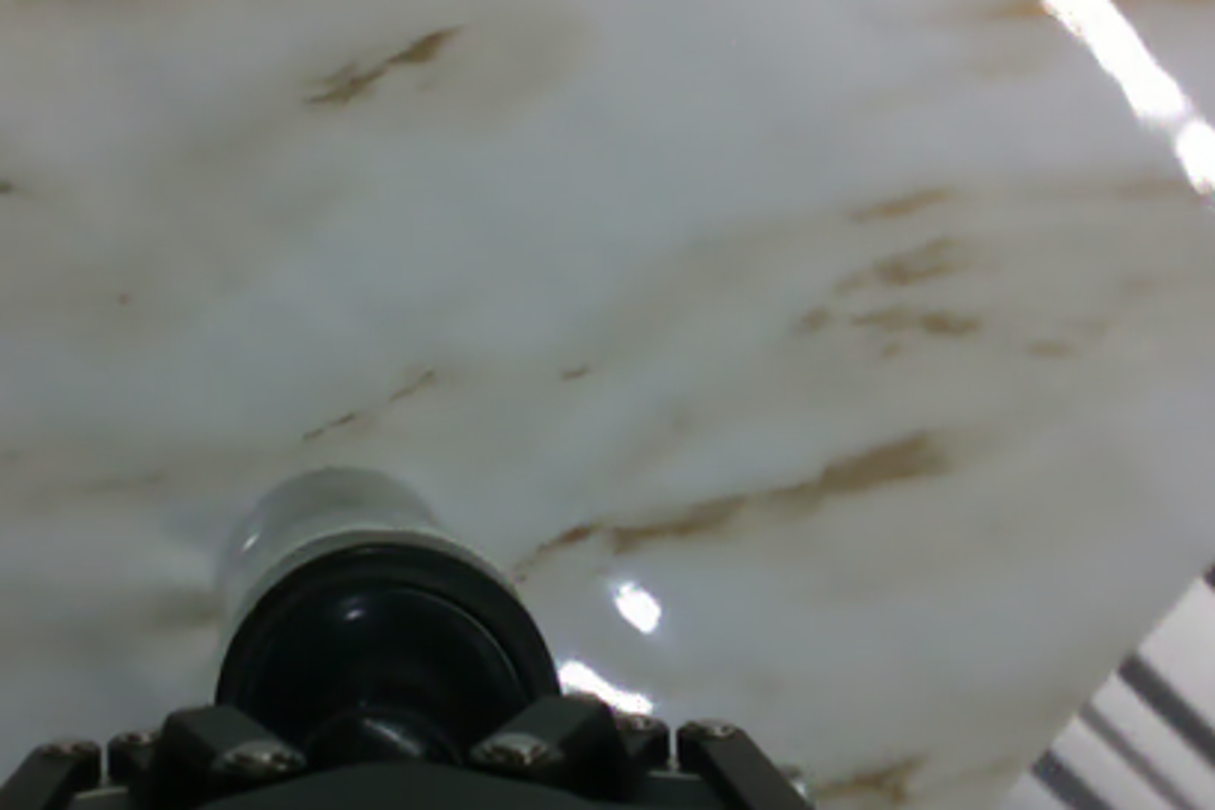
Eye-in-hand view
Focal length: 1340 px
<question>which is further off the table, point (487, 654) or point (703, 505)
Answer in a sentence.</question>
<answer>It's point (487, 654).</answer>
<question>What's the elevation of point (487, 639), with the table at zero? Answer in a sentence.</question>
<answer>Its height is 15.4 centimetres.</answer>
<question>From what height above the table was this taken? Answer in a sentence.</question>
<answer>It's 36.6 centimetres up.</answer>
